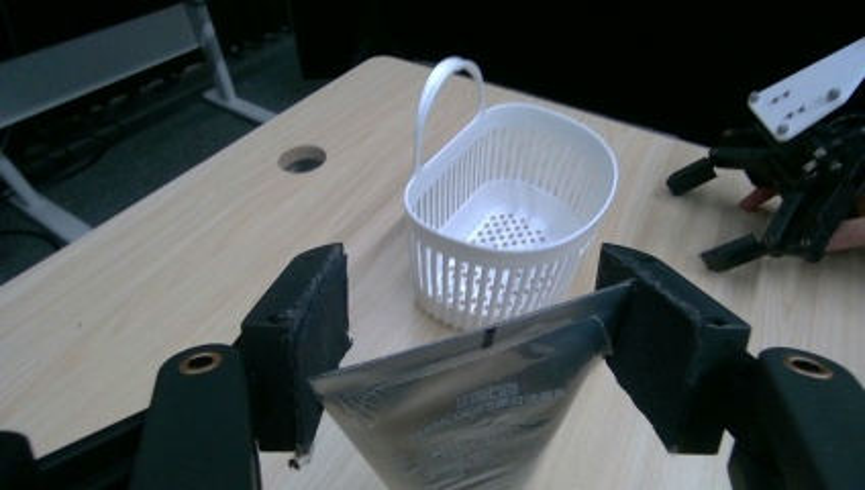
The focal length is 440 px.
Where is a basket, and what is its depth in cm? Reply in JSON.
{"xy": [509, 194], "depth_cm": 40.0}
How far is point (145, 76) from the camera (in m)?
1.802
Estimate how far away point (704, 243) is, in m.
0.390
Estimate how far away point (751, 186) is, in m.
0.444
